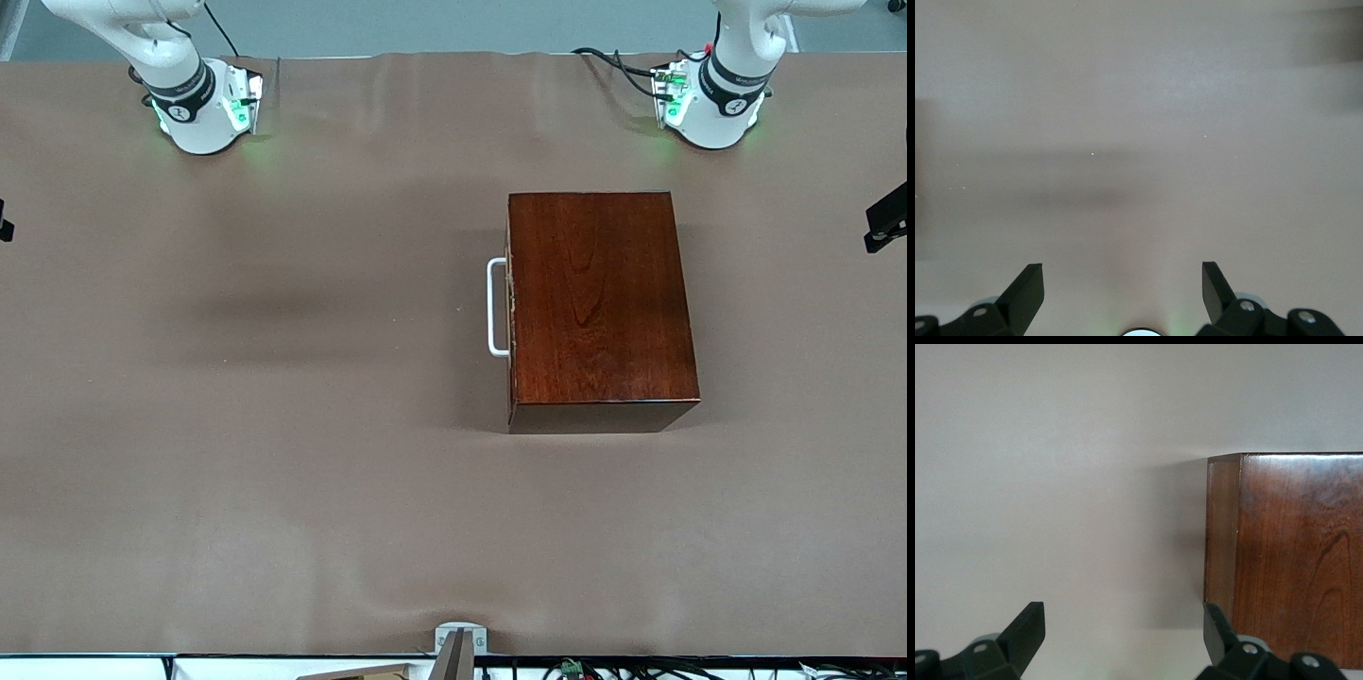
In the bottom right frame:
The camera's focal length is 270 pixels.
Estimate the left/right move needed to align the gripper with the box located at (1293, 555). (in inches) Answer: right: 9.4
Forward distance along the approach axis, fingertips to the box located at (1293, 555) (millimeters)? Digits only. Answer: 239
